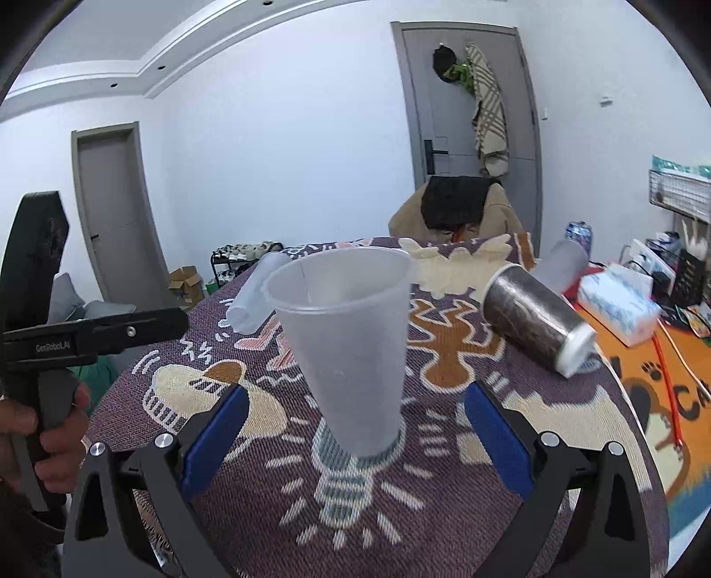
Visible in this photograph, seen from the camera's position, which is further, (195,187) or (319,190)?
(195,187)

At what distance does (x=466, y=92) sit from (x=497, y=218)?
1179 millimetres

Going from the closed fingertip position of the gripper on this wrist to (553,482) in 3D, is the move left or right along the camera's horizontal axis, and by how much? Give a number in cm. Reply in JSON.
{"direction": "right", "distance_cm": 4.9}

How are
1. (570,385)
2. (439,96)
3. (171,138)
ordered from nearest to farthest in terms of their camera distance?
1. (570,385)
2. (439,96)
3. (171,138)

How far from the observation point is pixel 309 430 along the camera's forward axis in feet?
0.771

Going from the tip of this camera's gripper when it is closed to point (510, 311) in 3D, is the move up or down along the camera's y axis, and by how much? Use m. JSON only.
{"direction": "up", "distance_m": 0.028}

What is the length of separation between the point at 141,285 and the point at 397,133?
105.97 inches

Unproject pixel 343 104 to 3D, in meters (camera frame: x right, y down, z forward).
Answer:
(-0.084, -1.360, 1.503)

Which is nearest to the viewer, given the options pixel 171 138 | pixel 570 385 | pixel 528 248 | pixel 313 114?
pixel 570 385

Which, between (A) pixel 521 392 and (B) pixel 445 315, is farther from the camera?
(B) pixel 445 315

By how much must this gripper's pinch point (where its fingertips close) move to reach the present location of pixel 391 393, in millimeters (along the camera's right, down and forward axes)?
(22, 21, 40)

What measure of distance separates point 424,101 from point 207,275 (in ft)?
8.037

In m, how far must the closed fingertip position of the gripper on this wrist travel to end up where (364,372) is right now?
0.018

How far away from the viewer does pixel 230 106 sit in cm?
160.6

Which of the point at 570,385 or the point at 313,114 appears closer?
the point at 570,385

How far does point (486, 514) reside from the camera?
0.136m

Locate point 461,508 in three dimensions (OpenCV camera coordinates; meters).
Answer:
(0.077, 0.149, 0.146)

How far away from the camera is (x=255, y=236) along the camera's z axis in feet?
6.983

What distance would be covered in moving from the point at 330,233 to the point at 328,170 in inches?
18.70

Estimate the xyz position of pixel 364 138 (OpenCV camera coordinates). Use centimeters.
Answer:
(6.1, -111.7, 159.8)

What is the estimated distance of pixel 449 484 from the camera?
16.7 centimetres

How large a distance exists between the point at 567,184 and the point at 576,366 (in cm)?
145.9

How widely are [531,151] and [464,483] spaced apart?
1.973 meters

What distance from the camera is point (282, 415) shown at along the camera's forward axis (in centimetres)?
25.4

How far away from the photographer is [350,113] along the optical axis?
152.4 cm

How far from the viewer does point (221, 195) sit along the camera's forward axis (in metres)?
2.008

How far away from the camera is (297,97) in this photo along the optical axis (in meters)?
1.518
